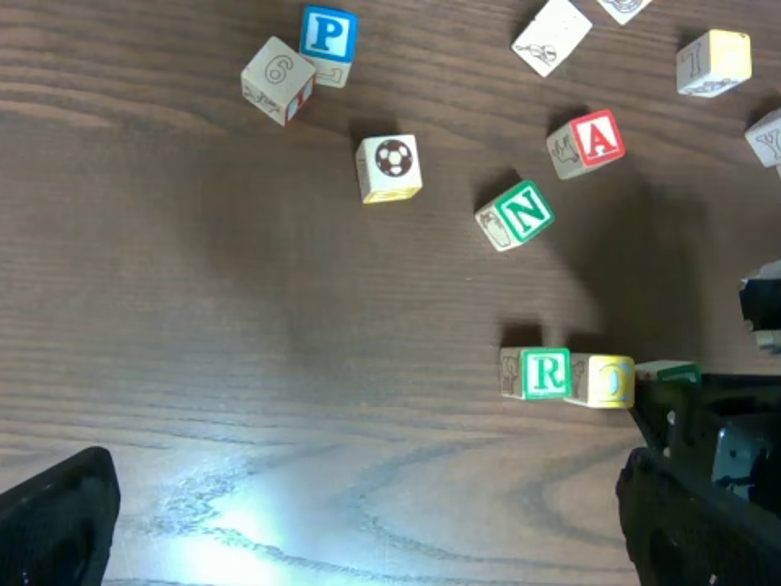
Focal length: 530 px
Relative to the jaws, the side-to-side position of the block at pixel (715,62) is twenty-three centimetres to the right.
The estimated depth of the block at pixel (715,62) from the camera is thirty-three centimetres.
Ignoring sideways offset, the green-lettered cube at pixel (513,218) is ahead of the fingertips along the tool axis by twenty-two centimetres.
